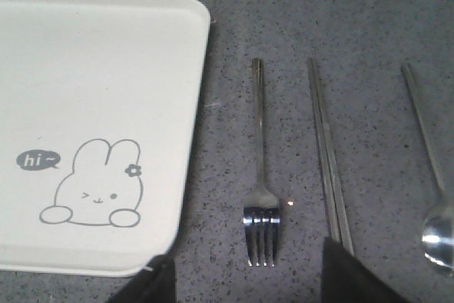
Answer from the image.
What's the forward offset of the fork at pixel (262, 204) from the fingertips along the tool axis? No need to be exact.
0.14 meters

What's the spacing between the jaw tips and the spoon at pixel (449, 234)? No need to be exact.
0.19 meters

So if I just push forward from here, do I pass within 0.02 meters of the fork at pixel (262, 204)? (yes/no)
no

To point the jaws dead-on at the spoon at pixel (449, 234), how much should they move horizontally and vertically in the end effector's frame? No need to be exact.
right by 0.13 meters, down by 0.05 meters

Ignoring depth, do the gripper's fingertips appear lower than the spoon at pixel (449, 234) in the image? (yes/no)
yes

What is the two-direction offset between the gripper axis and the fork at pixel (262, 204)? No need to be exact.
right by 0.01 meters, down by 0.04 meters

